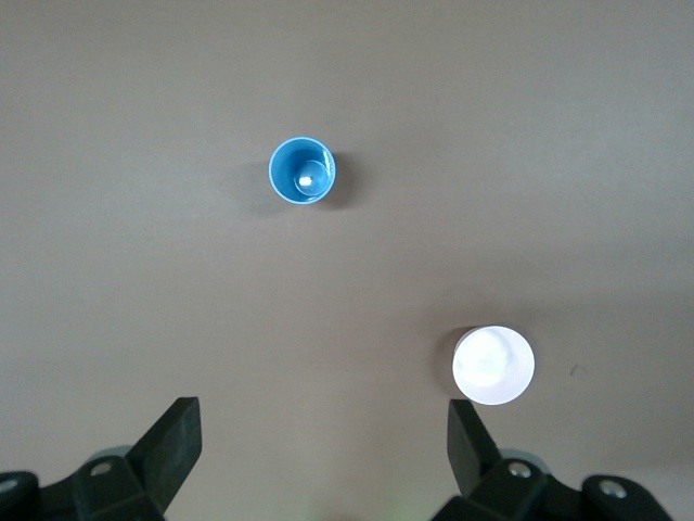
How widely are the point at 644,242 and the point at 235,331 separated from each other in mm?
631

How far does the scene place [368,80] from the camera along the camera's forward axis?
0.600m

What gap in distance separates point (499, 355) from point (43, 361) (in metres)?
0.715

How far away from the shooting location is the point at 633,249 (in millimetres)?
623

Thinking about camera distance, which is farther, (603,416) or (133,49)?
(603,416)

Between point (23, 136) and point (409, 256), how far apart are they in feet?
1.967

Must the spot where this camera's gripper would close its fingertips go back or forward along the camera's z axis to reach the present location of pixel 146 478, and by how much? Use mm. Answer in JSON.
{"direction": "back", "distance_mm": 50}

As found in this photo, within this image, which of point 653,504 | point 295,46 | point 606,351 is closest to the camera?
point 653,504

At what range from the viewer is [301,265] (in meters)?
0.634

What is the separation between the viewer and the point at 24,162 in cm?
62.2

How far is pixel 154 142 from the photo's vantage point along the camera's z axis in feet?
2.019

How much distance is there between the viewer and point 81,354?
65.7 centimetres

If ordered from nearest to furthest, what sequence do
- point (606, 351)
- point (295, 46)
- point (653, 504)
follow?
point (653, 504), point (295, 46), point (606, 351)

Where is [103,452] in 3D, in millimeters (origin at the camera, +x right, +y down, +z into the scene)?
(-400, 302, 674)

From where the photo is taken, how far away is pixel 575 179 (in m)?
0.612

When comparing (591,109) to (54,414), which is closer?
(591,109)

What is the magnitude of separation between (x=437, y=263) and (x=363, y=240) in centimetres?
11.6

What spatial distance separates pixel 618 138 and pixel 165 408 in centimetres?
80.0

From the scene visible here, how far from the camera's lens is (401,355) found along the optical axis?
649 mm

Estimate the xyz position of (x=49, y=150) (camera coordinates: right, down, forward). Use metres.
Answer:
(-0.448, -0.171, 0.619)

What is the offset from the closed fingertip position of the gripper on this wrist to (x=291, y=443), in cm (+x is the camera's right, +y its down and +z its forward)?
(-8.4, 22.2, 50.4)

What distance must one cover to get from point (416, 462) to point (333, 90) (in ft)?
1.921

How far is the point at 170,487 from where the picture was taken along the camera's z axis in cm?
12.6

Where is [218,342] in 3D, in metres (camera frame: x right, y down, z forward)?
(-0.204, 0.120, 0.651)

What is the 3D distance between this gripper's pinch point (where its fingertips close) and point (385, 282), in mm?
476

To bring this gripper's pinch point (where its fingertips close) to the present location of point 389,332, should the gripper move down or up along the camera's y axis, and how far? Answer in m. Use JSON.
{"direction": "down", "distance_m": 0.041}
